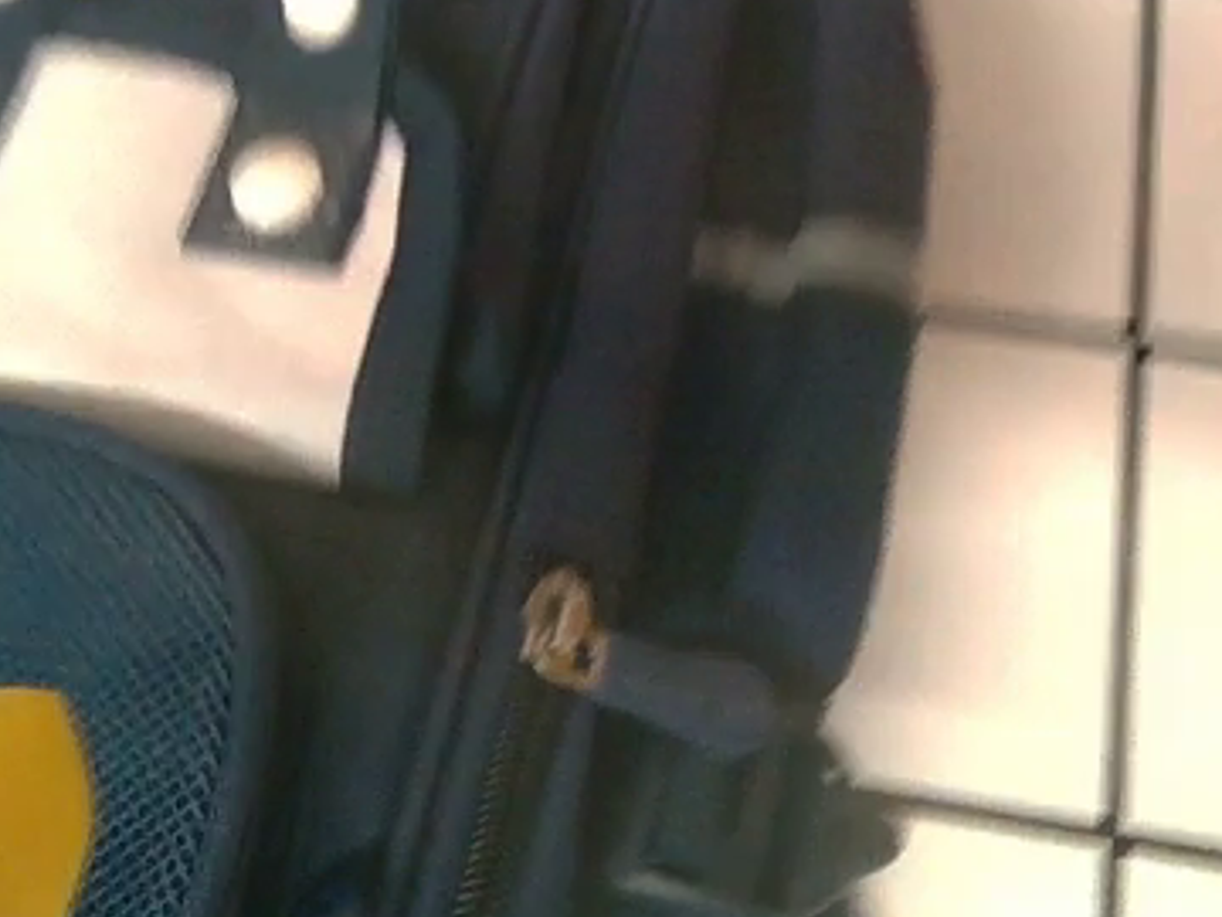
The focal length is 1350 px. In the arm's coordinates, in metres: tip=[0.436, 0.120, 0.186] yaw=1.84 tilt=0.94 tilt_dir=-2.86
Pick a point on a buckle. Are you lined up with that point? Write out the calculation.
Buckle: pixel (755, 840)
Spot straight below the gripper: (744, 859)
Offset right in the picture ~ 0.002 m
Offset up in the picture ~ 0.003 m
Picture right, in the arm's axes = (cos(yaw), sin(yaw)) = (cos(1.84), sin(1.84)) = (-0.266, 0.964)
Picture up, in the arm's axes = (-sin(yaw), cos(yaw)) = (-0.964, -0.266)
Move = offset right * picture right + offset up * picture up = 0.002 * (-0.266, 0.964) + 0.003 * (-0.964, -0.266) = (-0.003, 0.001) m
Goal = tip + move = (0.436, 0.120) + (-0.003, 0.001) = (0.433, 0.121) m
Length of the move = sqrt((-0.003)**2 + 0.001**2) = 0.003 m
Lined up (within 0.02 m)? 0.003 < 0.02, so yes
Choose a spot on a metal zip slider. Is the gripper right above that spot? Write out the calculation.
Metal zip slider: pixel (704, 697)
Spot straight below the gripper: (744, 859)
Offset right in the picture ~ -0.005 m
Offset up in the picture ~ 0.021 m
Picture right, in the arm's axes = (cos(yaw), sin(yaw)) = (cos(1.84), sin(1.84)) = (-0.266, 0.964)
Picture up, in the arm's axes = (-sin(yaw), cos(yaw)) = (-0.964, -0.266)
Move = offset right * picture right + offset up * picture up = -0.005 * (-0.266, 0.964) + 0.021 * (-0.964, -0.266) = (-0.019, -0.010) m
Goal = tip + move = (0.436, 0.120) + (-0.019, -0.010) = (0.417, 0.110) m
Length of the move = sqrt((-0.019)**2 + (-0.010)**2) = 0.021 m
Lined up (within 0.02 m)? 0.021 >= 0.02, so no
